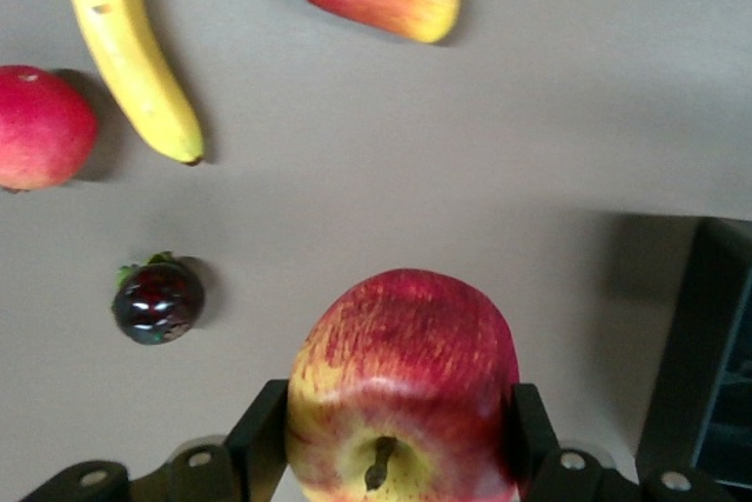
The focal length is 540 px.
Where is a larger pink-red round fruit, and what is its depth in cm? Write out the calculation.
Position in the image: (42, 122)
Edges: (43, 71), (43, 186)
Size in pixels = 186 - 71 = 115 px
Physical size ≈ 7.5 cm
Distance = focal length * physical size / size in pixels = 540 * 7.5 / 115 = 35.2 cm
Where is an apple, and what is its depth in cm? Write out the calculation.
Position in the image: (404, 377)
Edges: (288, 401), (507, 409)
Size in pixels = sqrt((507 - 288)^2 + (409 - 401)^2) = 219 px
Physical size ≈ 5.7 cm
Distance = focal length * physical size / size in pixels = 540 * 5.7 / 219 = 14.1 cm
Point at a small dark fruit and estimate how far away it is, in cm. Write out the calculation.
Position in the image: (159, 301)
Edges: (144, 265), (173, 339)
Size in pixels = sqrt((173 - 144)^2 + (339 - 265)^2) = 79 px
Physical size ≈ 5.8 cm
Distance = focal length * physical size / size in pixels = 540 * 5.8 / 79 = 39.6 cm
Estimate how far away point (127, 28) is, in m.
0.33
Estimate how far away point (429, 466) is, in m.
0.13
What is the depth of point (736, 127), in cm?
36.0
